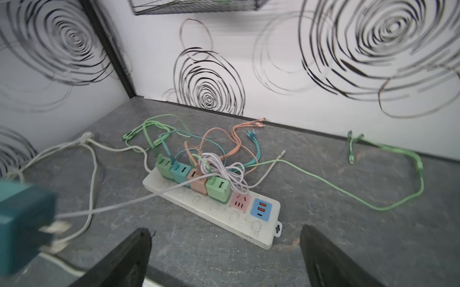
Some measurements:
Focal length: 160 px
Tell me the sideways distance I'd have to cover to line up with the small power strip. (Unit: inches) Return JSON. Count left as positive. -> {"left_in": -2.0}
What's the forward offset of the small power strip from the fingertips along the tool axis? (Unit: inches) Return JSON. -> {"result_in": 5.4}
